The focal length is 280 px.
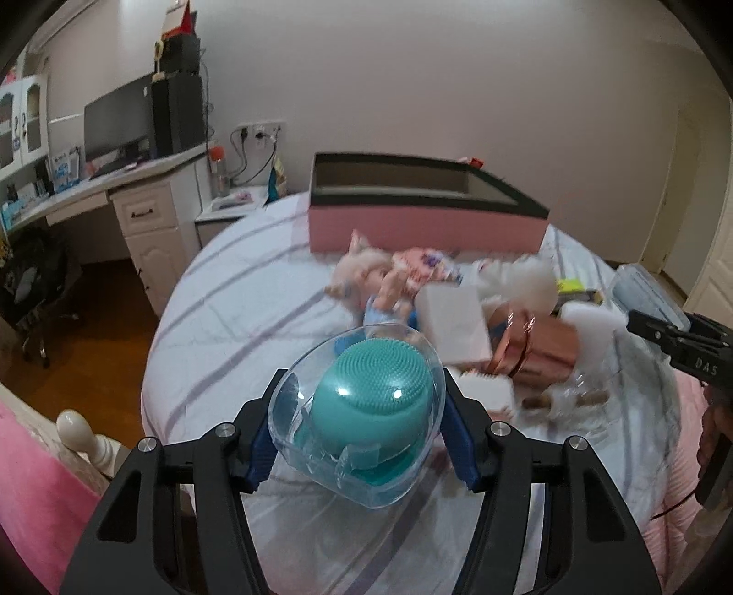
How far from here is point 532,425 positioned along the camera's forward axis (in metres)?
0.126

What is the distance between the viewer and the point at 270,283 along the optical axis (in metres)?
0.219

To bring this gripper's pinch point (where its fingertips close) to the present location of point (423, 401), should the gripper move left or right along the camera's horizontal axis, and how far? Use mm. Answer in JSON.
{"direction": "right", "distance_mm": 21}

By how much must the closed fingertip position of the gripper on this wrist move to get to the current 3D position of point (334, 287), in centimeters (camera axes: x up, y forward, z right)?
(4.2, 1.9, -1.3)

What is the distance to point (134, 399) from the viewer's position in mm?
795

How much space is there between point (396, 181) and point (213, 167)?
3.588ft

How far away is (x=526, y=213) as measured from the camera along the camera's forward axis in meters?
0.267

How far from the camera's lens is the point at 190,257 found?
1.011 metres

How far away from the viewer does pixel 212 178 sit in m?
1.134

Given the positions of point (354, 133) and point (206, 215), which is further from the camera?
point (354, 133)

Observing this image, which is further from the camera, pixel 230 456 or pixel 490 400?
pixel 490 400

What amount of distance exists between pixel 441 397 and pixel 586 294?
0.659 ft

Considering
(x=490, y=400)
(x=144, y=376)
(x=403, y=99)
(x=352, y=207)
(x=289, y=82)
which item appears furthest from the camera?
(x=403, y=99)

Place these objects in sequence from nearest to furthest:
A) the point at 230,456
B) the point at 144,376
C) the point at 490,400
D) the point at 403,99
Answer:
the point at 230,456, the point at 490,400, the point at 144,376, the point at 403,99

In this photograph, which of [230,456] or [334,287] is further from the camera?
[334,287]

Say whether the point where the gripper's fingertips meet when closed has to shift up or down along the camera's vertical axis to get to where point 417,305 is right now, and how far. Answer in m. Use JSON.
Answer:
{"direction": "up", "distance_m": 0.033}

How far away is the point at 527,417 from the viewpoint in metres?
0.131

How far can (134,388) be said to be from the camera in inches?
32.79

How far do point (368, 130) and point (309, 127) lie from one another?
29.0cm

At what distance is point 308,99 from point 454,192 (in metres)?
1.068

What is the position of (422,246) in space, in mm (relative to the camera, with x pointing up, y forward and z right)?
(56, 279, 63)

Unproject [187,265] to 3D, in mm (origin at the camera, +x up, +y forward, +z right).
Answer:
(146, 995, -701)

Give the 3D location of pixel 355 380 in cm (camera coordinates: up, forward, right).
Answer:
(-2.5, 8.8, -0.1)

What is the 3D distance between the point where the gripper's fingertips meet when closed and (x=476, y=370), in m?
0.067

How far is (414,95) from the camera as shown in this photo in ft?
3.626

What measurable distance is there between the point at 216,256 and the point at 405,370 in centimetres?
23.1

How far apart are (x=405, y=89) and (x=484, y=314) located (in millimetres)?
1399
